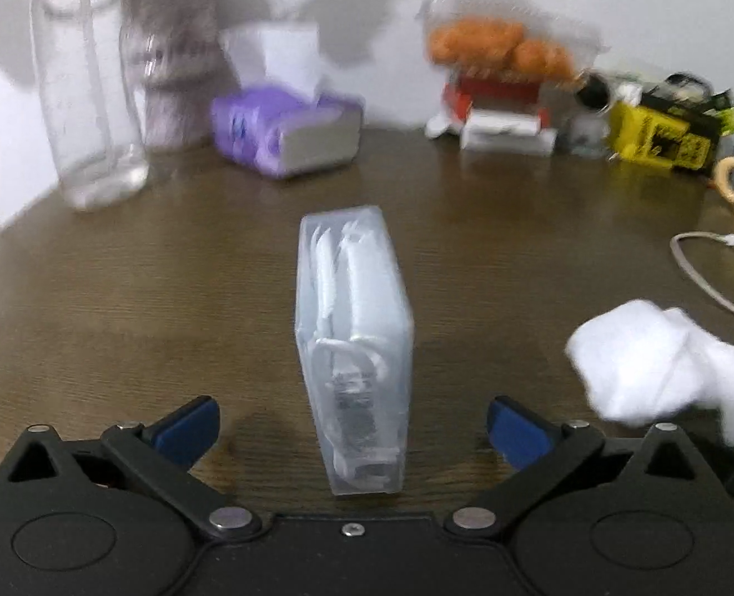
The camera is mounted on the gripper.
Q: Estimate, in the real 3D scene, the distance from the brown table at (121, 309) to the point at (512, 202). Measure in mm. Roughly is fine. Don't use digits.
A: Three hundred eleven millimetres.
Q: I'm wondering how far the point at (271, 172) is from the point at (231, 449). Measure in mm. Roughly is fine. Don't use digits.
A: Two hundred eighty millimetres.
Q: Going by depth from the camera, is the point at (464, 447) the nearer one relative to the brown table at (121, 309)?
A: Yes.
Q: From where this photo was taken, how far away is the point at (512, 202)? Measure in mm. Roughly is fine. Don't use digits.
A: Three hundred thirty-eight millimetres.
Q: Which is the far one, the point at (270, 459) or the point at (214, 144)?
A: The point at (214, 144).
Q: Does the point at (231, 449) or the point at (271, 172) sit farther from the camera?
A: The point at (271, 172).
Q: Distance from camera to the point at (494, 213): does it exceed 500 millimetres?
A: No.
